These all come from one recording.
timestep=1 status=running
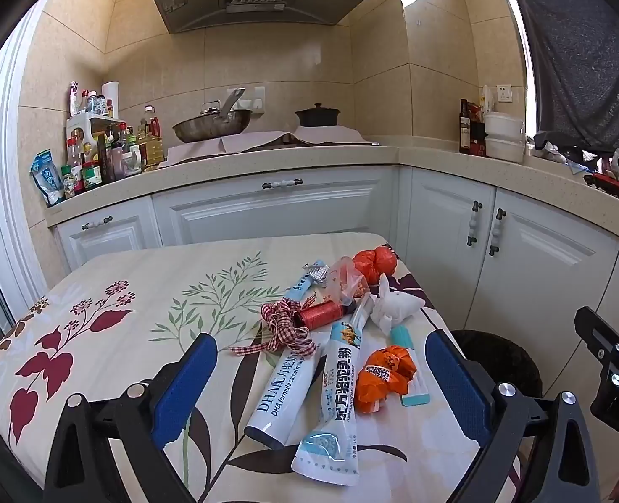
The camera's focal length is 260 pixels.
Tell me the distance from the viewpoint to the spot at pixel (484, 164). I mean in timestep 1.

about 46.9 cm

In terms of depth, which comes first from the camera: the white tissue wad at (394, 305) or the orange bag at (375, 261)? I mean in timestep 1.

the white tissue wad

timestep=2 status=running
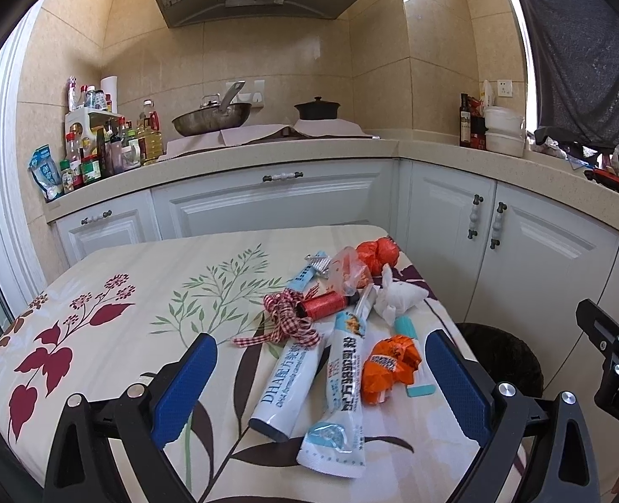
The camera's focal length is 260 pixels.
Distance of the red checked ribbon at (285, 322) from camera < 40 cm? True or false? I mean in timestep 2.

true

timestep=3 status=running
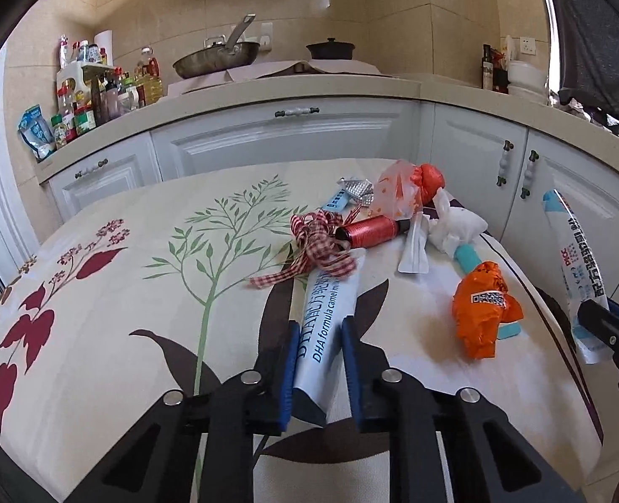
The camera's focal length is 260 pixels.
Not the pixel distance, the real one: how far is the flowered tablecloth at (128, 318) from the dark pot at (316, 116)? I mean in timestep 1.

about 94.0 cm

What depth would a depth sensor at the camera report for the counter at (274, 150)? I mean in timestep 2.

about 67.6 cm

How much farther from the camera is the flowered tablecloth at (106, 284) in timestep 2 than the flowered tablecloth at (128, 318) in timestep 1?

7.1 cm

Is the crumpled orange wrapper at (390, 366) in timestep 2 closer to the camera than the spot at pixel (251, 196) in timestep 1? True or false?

true

